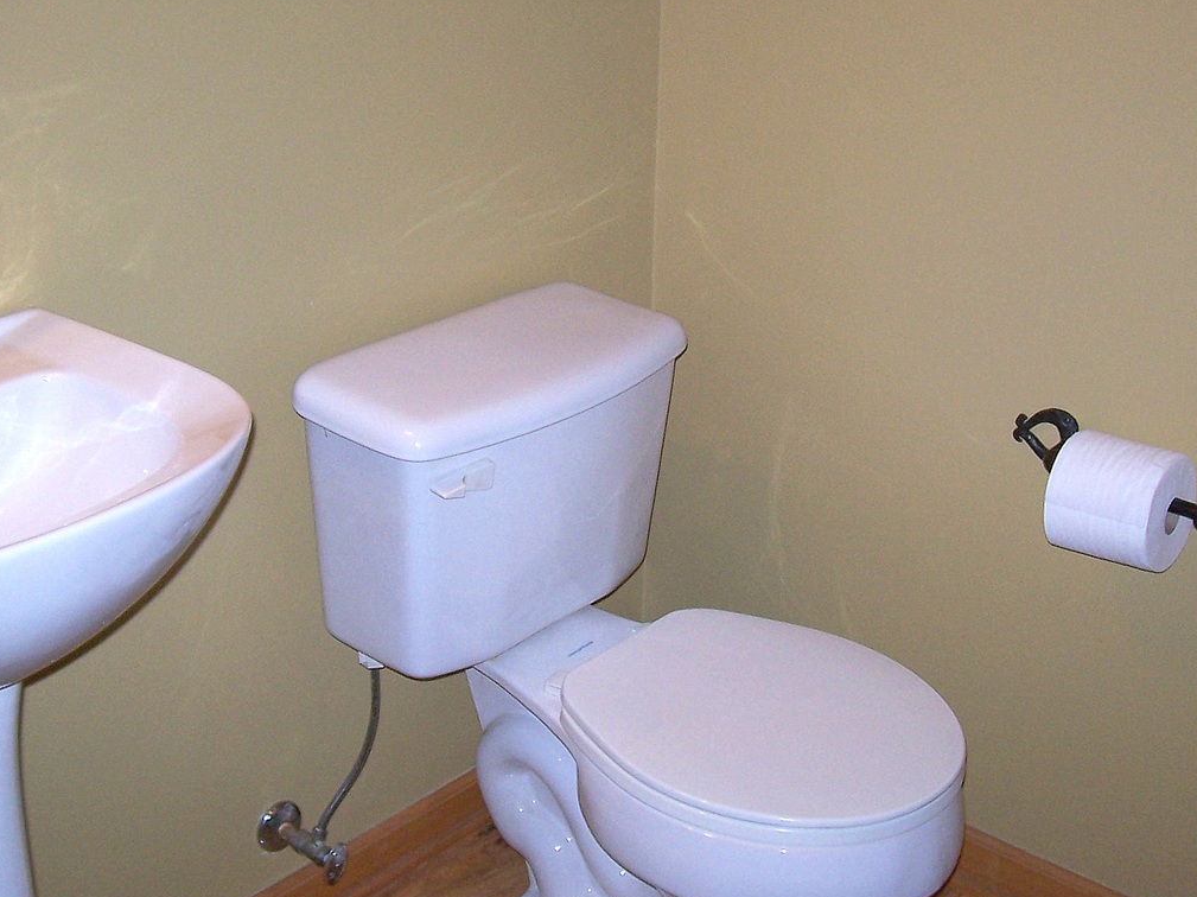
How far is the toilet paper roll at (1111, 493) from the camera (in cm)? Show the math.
Edge pixels: (1045, 487), (1192, 524)
Real size ≈ 15.5 cm
Size in the image = √((1192 - 1045)² + (524 - 487)²) = 152 px
Focal length ≈ 1680 px
Distance = focal length × real size / size in the image = 1680 × 15.5 / 152 = 171.3 cm
